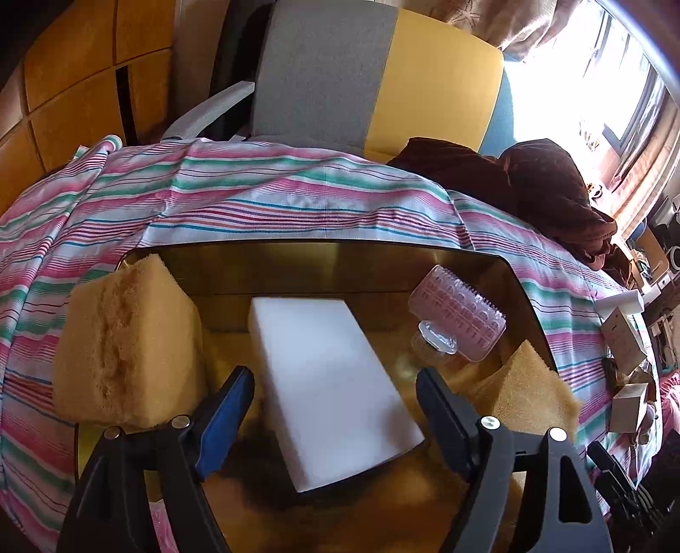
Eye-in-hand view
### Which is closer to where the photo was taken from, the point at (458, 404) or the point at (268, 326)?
the point at (458, 404)

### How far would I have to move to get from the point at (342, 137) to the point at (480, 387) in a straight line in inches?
roughly 32.0 in

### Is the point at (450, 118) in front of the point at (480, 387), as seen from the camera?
no

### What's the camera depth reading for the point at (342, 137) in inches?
roughly 28.0 in

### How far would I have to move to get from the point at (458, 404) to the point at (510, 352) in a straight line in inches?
roughly 4.7 in

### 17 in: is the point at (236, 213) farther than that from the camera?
no

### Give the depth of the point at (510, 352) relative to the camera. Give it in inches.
roughly 6.3 in

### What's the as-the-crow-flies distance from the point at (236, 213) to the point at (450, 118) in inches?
roughly 31.0 in

